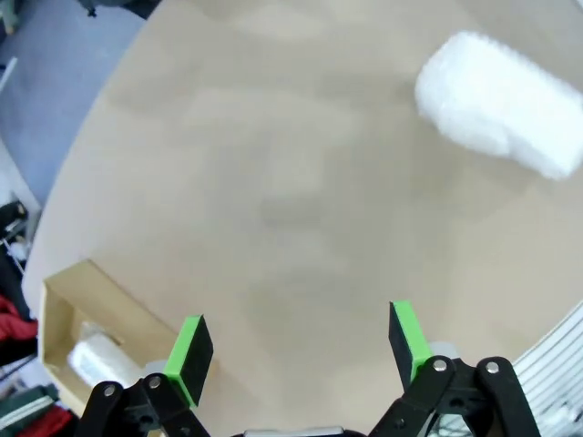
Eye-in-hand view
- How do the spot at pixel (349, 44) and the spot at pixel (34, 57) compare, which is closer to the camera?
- the spot at pixel (349, 44)
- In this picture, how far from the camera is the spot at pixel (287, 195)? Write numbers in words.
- thirty-two centimetres
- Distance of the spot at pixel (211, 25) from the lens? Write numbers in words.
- thirty centimetres
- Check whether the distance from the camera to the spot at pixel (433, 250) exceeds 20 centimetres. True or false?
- true
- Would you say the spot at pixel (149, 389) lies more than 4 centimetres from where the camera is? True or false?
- true
